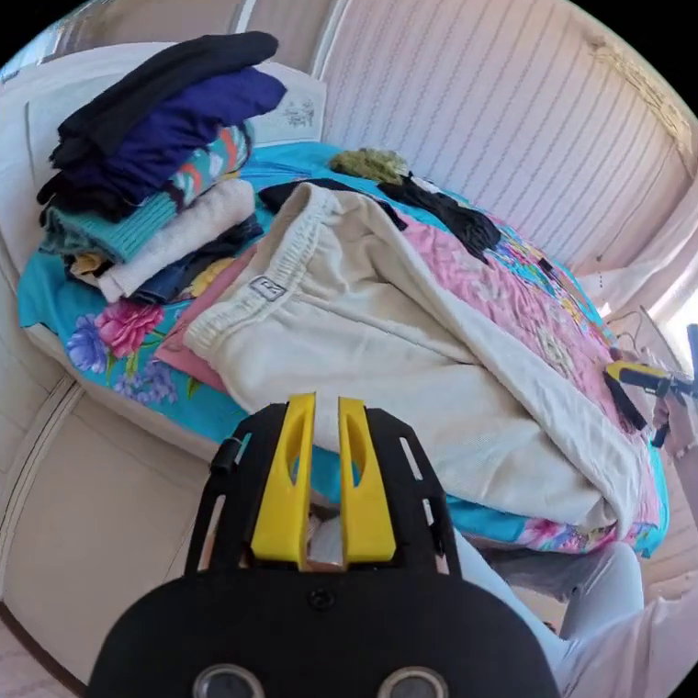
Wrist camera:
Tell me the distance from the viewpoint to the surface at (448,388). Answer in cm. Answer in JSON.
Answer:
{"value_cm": 43.0}
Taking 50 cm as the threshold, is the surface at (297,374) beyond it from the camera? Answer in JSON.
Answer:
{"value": false}
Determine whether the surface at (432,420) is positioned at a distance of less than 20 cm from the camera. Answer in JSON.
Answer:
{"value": false}
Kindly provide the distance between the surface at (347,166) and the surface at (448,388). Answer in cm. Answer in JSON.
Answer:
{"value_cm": 143.0}
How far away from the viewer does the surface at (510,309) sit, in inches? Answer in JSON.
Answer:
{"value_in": 32.2}
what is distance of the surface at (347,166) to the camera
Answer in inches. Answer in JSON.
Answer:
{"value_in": 51.7}
